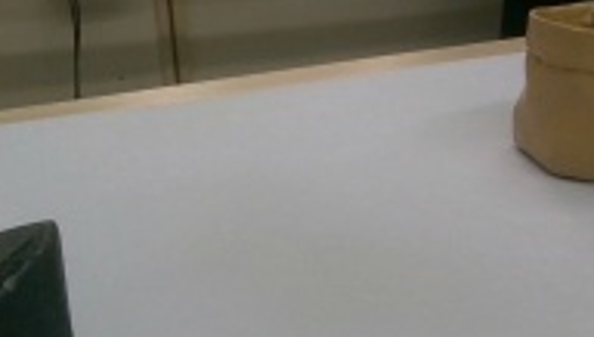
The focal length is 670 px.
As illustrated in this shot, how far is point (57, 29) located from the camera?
4.758ft

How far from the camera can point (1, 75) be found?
144.0 centimetres

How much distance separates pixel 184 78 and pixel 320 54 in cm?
35.1

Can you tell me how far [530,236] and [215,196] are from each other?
5.92 inches

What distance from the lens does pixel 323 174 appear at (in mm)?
355

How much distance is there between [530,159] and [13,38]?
1304 millimetres

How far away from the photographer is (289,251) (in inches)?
11.33

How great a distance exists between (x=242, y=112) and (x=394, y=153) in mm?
111

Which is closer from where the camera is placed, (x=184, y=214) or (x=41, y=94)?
(x=184, y=214)

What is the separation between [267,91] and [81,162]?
0.484ft

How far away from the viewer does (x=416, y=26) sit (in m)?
1.779

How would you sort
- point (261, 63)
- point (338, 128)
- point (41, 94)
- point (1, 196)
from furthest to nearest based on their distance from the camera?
point (261, 63)
point (41, 94)
point (338, 128)
point (1, 196)

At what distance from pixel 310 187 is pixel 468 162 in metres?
0.090

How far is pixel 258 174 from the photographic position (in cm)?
35.7

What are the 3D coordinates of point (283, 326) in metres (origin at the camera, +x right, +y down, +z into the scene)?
(-0.005, 0.058, 0.242)

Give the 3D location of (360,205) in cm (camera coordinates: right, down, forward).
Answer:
(3.1, 1.8, 32.2)

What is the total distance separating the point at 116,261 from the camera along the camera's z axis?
285 millimetres

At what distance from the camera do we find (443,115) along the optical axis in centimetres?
42.8

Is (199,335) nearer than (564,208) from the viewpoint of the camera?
Yes

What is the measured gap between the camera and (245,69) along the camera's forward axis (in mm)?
1664

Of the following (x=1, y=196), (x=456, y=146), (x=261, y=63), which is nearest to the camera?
(x=1, y=196)

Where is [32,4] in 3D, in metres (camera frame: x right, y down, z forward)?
(-0.545, -0.336, 1.414)

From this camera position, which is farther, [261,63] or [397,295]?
[261,63]
